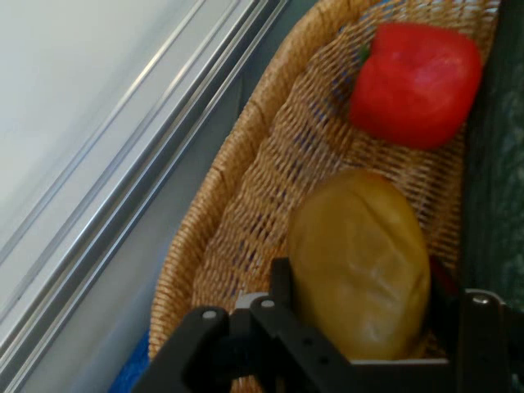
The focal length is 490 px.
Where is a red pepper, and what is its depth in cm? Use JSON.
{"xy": [419, 78], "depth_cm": 26.1}
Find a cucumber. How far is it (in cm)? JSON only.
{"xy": [492, 266], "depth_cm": 22.9}
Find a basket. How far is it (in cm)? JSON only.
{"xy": [291, 138], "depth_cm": 30.7}
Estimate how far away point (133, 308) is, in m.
0.504
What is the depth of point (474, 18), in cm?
31.4
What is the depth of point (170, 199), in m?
0.490
